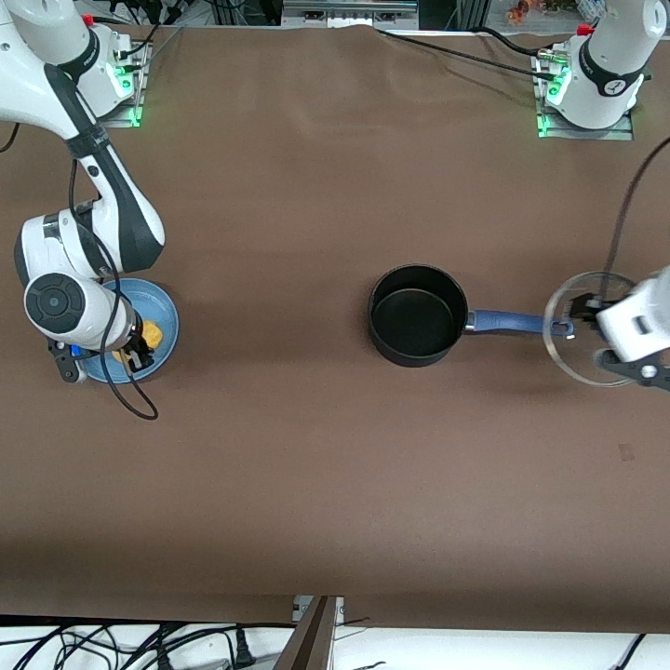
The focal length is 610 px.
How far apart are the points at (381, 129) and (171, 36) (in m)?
0.51
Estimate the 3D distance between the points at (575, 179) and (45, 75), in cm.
97.0
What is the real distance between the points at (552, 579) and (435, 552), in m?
0.19
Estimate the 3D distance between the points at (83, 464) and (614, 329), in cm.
85.2
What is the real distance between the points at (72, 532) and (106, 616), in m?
0.14
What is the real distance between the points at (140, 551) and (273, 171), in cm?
74.5
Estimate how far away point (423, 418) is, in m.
1.06
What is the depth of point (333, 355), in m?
1.10
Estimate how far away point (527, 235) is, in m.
1.18
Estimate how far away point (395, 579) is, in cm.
97.9
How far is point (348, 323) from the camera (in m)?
1.12
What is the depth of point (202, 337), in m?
1.11
